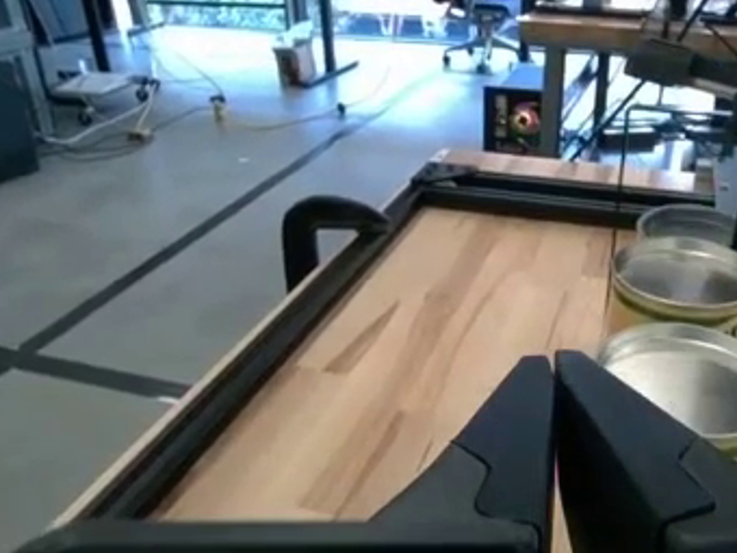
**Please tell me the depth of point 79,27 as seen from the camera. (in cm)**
441.9 cm

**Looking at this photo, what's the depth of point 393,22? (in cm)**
491.3 cm

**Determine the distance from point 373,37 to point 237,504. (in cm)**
494.1 cm

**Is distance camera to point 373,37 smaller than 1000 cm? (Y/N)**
Y

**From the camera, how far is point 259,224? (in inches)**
110.8 in

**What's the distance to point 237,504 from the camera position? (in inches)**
15.9 in

